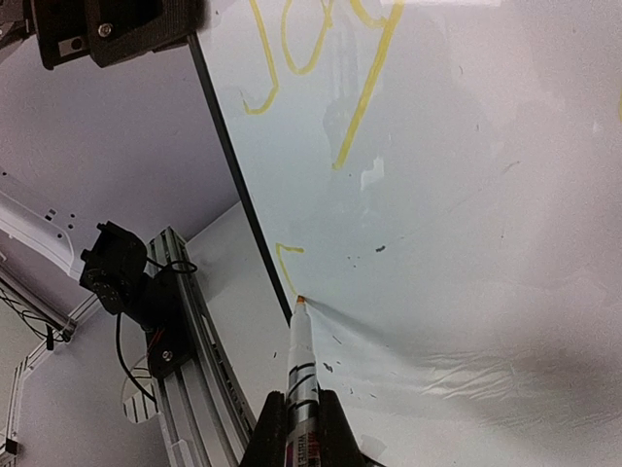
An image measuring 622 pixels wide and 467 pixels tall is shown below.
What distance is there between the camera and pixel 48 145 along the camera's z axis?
0.418 meters

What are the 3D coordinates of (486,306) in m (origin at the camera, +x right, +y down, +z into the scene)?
(0.050, 0.020, 0.080)

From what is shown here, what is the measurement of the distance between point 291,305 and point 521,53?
133mm

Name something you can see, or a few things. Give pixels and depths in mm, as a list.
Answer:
- short hooked stroke [281, 261]: 136 mm
- white marker [301, 360]: 104 mm

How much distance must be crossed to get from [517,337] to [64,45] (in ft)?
0.729

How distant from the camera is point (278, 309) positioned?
1.260 ft

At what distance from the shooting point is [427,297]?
94 mm

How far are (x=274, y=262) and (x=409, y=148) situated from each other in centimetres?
8.2

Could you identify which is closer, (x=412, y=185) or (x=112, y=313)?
(x=412, y=185)

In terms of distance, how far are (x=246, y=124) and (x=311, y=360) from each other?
0.264 ft

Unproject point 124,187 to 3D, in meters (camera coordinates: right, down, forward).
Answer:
(-0.305, -0.080, 0.513)

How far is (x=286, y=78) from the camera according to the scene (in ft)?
0.279

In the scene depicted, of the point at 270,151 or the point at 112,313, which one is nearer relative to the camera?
the point at 270,151

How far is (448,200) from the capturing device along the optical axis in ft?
0.240

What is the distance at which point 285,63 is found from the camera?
0.082 m

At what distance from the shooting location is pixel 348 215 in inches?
3.85

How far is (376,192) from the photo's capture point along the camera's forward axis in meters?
0.086
